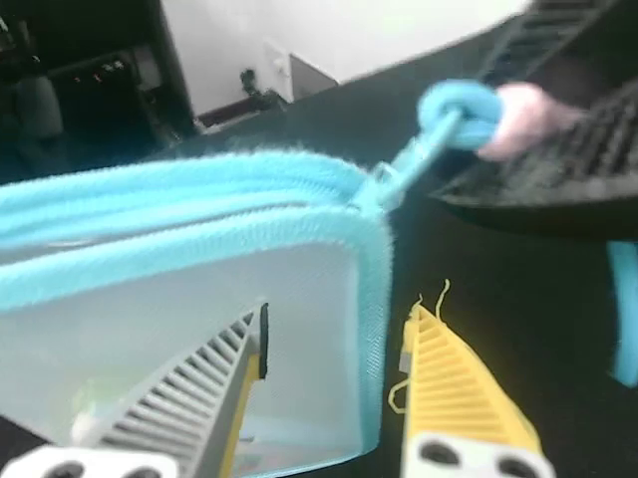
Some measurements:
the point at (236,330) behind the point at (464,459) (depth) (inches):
2
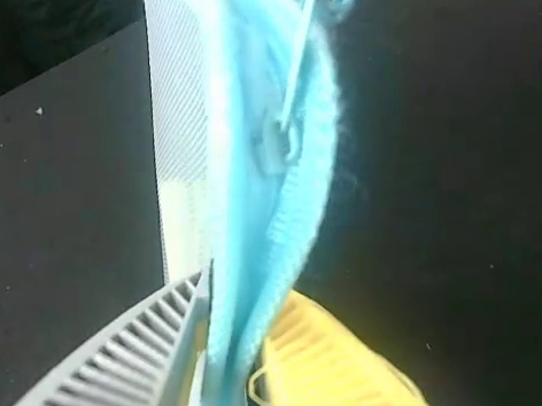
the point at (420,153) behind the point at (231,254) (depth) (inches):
7
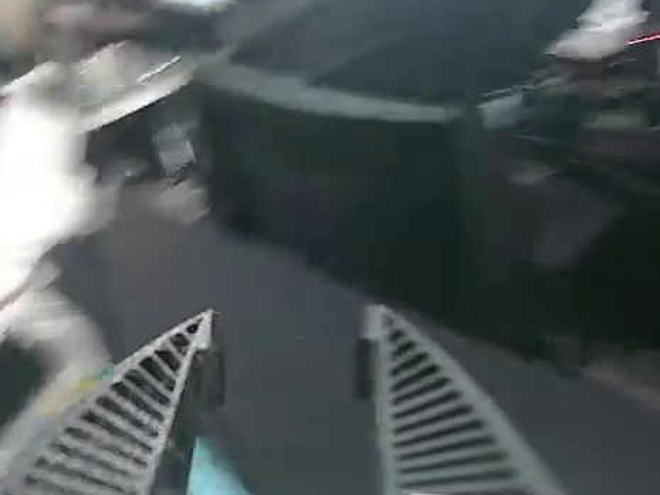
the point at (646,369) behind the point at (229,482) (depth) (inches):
39
